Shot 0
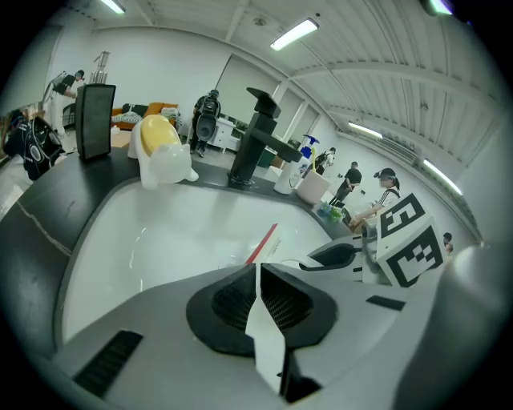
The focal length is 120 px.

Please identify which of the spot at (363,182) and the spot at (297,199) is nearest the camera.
the spot at (297,199)

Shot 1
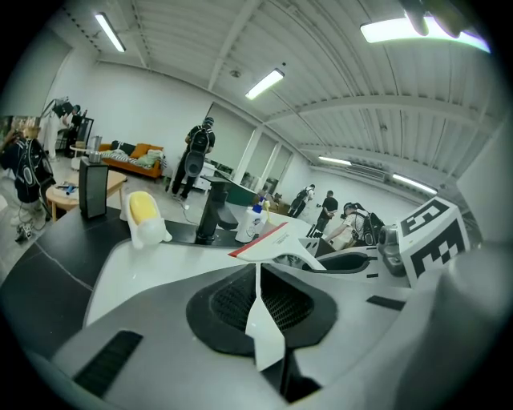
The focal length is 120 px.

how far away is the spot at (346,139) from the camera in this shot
~8.2ft

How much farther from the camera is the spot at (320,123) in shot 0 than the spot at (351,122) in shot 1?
5.6ft

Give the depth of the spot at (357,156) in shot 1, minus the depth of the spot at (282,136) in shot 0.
-3.7ft

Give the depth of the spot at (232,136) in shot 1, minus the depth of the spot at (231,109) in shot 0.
2.2ft

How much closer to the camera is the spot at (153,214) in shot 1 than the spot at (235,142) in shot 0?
9.3ft

